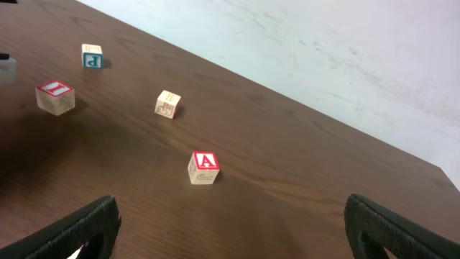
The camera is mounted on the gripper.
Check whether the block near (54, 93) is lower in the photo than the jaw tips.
no

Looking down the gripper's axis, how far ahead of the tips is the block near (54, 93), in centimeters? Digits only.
20.5

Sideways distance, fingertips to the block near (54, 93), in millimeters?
left by 216

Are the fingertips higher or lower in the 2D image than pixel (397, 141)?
lower

